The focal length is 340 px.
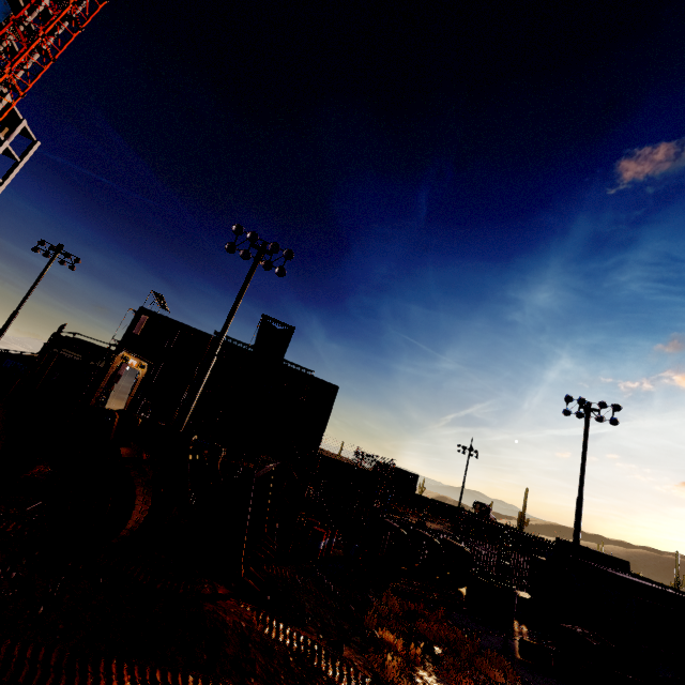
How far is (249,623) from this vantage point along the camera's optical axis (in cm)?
641

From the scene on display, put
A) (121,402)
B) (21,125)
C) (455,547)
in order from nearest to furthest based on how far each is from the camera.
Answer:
(121,402) < (455,547) < (21,125)

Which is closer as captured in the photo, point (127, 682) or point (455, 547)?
point (127, 682)

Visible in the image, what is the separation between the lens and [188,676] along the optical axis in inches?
192

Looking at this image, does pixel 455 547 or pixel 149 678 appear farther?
pixel 455 547

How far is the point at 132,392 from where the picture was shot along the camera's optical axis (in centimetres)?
1030

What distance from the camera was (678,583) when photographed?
176ft

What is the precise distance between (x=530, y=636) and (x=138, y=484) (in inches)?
548

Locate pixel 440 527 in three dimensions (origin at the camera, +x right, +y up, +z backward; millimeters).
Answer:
(11750, -22152, -41094)

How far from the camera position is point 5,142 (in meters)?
45.1

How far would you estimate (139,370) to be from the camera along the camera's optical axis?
33.9ft

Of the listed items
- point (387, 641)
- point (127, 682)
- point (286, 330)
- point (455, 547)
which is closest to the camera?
point (127, 682)

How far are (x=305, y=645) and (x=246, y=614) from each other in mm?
1261

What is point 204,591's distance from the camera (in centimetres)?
717

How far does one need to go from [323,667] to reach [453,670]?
367cm

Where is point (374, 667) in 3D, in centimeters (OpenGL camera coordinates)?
(62, -634, -668)

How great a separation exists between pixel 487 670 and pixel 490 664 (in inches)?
9.7

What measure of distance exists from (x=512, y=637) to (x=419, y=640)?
485 cm

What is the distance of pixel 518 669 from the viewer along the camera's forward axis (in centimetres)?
897

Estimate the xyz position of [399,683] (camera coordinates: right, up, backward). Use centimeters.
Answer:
(107, -635, -638)

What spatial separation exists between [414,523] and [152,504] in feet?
107

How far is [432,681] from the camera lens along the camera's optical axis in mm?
6988

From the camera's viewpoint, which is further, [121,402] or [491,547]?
[491,547]
